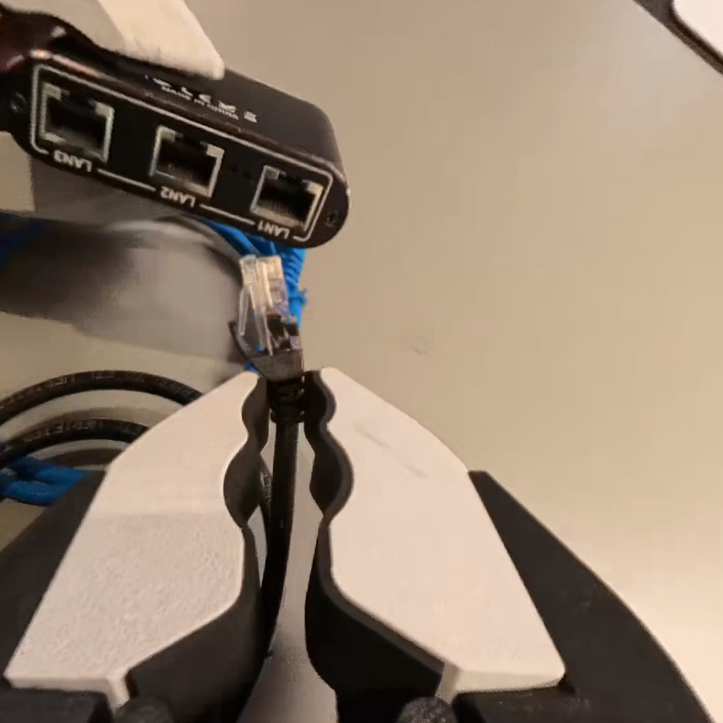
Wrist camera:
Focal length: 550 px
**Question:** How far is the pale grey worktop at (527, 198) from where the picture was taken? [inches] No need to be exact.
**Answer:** 11 inches

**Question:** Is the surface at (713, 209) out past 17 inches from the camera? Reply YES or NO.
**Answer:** NO

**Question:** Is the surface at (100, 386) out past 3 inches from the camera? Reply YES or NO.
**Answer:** YES

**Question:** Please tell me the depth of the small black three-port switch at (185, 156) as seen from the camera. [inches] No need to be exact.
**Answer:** 5 inches

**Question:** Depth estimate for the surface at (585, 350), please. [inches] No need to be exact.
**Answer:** 9 inches

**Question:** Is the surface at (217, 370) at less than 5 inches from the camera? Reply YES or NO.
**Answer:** NO

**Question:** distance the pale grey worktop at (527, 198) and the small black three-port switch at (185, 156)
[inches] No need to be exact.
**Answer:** 8 inches

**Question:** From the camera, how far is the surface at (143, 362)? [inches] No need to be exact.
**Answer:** 8 inches

